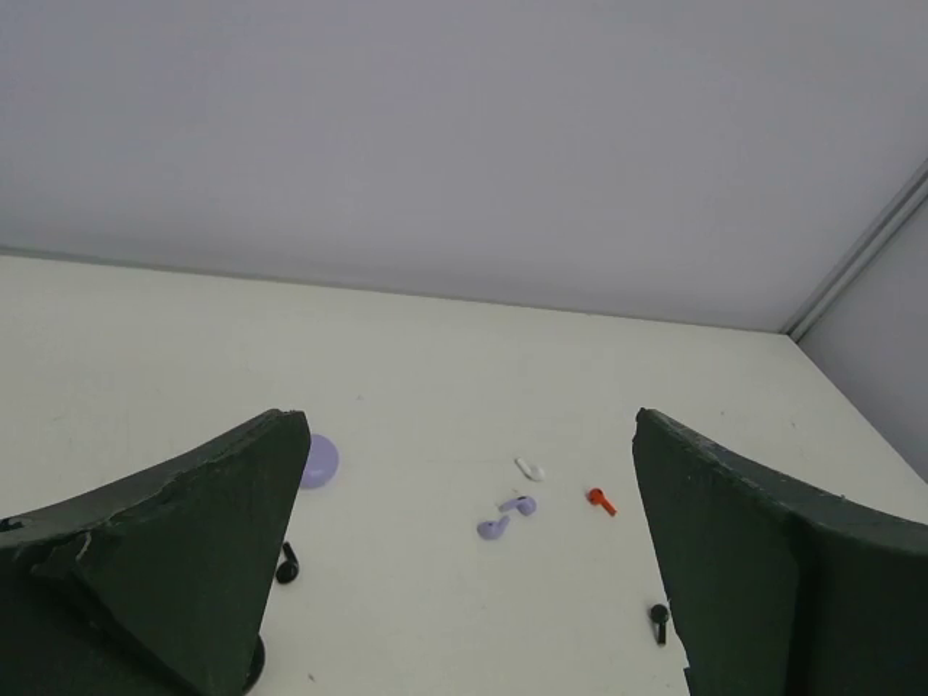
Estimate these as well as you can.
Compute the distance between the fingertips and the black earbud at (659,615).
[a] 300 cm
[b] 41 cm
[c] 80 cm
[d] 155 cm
b
